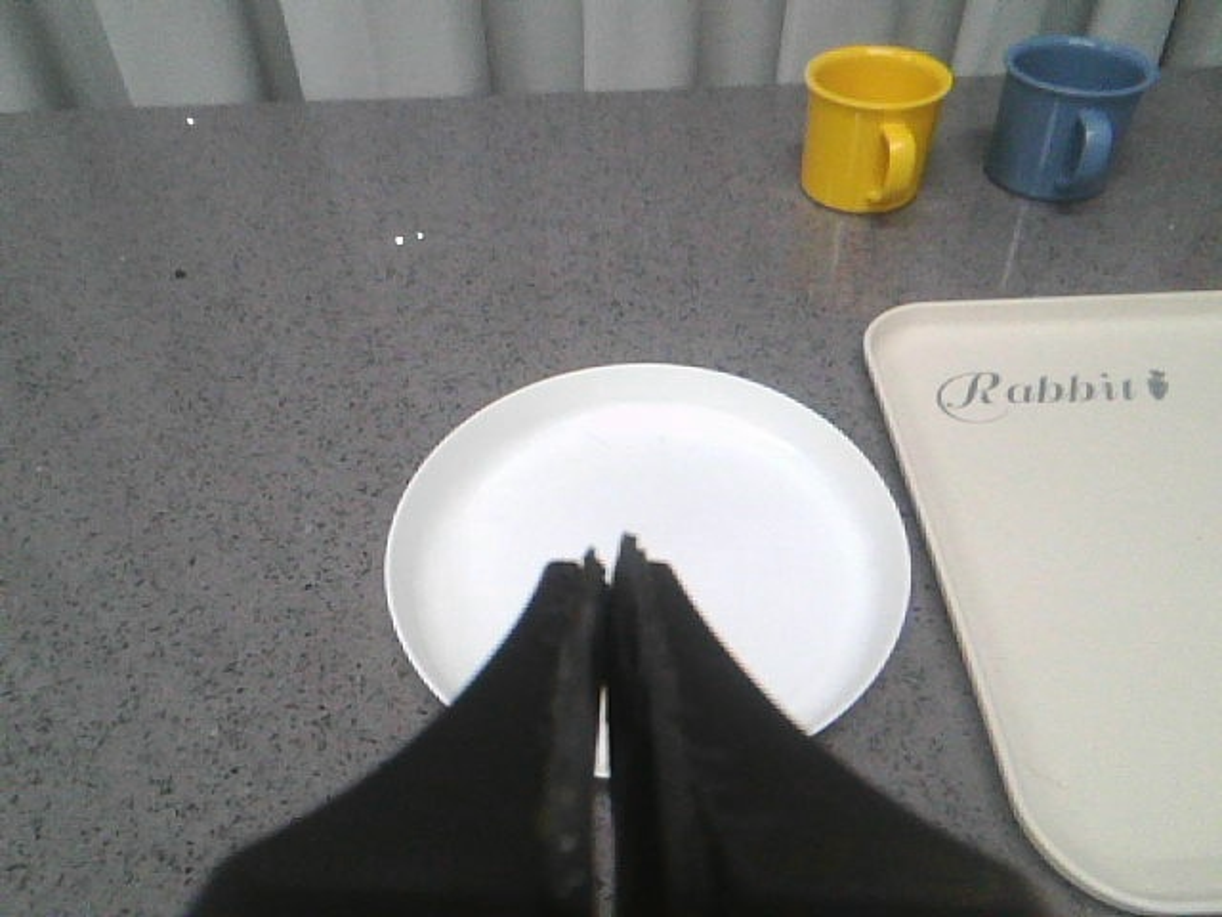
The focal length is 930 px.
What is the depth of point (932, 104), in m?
0.478
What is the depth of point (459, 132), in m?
0.621
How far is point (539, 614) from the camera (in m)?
0.104
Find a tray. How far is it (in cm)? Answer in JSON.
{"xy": [1054, 425], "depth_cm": 39.4}
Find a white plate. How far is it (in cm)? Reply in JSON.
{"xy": [736, 486], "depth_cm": 38.1}
